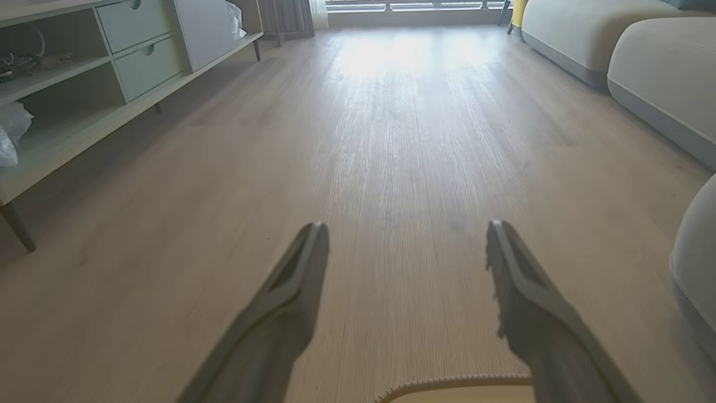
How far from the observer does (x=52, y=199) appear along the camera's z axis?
1.282 meters

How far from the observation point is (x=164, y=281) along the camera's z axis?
920 millimetres

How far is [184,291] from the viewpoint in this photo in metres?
0.888

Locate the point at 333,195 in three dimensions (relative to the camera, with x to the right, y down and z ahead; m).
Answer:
(-0.065, -0.016, 1.131)

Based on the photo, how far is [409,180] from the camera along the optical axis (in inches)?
45.72

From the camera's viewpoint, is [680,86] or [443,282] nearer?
[443,282]

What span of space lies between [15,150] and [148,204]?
1.010 ft

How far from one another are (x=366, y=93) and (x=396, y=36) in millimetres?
1307

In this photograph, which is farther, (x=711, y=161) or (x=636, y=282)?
(x=711, y=161)

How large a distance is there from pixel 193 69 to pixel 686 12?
1979 mm

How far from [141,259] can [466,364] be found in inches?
29.71

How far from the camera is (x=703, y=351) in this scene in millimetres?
606

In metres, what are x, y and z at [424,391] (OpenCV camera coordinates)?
(0.076, 0.218, 0.469)

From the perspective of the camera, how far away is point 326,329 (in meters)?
0.746

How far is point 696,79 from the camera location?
1.027m

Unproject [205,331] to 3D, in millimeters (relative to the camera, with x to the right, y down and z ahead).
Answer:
(-271, 233, 787)

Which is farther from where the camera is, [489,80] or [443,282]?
[489,80]

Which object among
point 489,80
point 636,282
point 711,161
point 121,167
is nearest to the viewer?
point 636,282

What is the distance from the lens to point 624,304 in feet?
2.322

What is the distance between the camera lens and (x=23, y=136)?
1.169 m

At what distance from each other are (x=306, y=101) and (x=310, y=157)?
57.1 centimetres

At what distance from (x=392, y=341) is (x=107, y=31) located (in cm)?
119.1

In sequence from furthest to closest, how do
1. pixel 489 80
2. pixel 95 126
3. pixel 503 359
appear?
pixel 489 80
pixel 95 126
pixel 503 359
